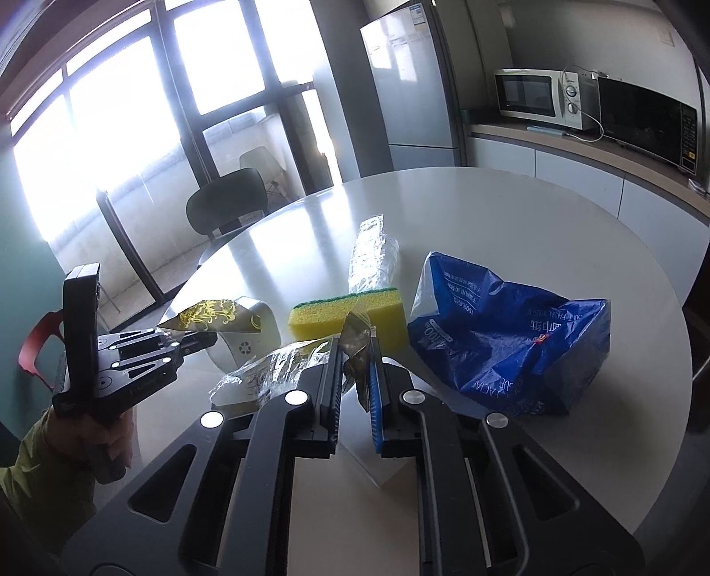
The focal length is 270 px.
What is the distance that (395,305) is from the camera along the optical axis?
0.698 ft

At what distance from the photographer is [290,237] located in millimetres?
493

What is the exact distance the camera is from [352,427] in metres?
0.191

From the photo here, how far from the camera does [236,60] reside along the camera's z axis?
1.453m

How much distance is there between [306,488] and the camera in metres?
0.156

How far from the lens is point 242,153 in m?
2.031

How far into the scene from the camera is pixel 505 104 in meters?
1.011

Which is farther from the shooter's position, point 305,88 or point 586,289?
point 305,88

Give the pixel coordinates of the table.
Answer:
(510,212)

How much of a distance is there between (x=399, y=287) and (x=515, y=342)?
0.168 meters

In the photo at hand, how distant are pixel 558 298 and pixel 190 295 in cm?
50.2

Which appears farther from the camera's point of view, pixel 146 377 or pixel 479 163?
pixel 479 163

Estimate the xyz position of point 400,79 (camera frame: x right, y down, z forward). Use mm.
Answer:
(263, -1145, 1219)

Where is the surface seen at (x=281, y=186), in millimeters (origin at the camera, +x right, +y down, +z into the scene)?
(-652, -867, 2310)

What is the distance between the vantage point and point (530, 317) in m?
0.149

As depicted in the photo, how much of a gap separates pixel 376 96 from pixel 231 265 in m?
1.683

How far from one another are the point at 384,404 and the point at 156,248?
2859 mm

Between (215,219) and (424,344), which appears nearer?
(424,344)
